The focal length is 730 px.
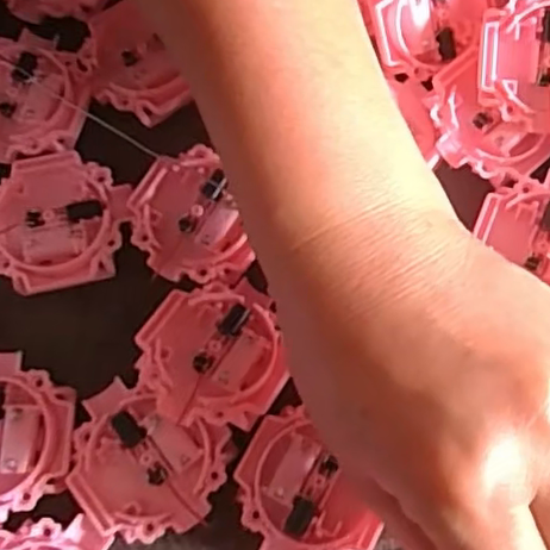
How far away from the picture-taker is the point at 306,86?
206 millimetres

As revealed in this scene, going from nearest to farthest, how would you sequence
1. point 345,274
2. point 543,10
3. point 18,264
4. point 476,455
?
1. point 476,455
2. point 345,274
3. point 543,10
4. point 18,264

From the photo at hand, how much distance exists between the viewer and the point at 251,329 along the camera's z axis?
266 millimetres

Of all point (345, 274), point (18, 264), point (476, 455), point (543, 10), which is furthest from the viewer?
point (18, 264)

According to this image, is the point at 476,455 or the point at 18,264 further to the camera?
the point at 18,264

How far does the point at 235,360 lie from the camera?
0.855ft

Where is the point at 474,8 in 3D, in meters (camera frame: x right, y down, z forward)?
(0.079, -0.106, 0.278)

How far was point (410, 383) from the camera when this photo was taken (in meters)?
0.179

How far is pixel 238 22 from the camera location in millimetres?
207

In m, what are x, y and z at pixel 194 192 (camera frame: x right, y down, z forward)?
(-0.030, -0.032, 0.284)

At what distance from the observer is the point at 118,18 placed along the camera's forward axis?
1.000 ft

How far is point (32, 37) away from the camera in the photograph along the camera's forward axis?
30.7cm

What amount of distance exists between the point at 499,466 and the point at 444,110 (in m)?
0.149

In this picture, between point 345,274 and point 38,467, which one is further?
point 38,467

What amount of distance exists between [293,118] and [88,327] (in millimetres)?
130

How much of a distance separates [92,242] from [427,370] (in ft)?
0.494

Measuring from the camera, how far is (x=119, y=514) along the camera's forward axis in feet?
0.844

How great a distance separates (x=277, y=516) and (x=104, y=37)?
0.653 ft

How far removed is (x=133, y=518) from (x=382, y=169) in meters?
0.144

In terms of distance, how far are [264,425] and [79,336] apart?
0.266ft

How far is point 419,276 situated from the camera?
195 mm

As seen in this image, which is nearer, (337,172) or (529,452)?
(529,452)

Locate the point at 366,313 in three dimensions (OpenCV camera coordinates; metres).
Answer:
(0.024, 0.010, 0.192)
